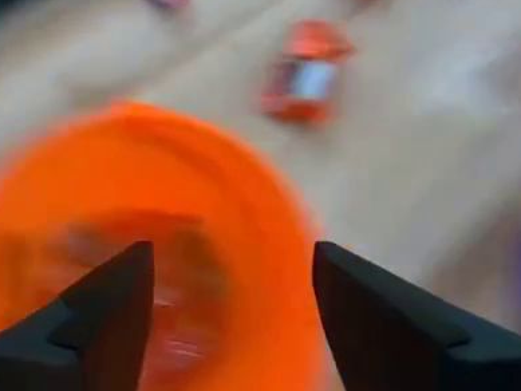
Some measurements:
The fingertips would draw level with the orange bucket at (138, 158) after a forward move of 3.8 inches.
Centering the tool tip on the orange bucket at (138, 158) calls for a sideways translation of 1.5 inches left.
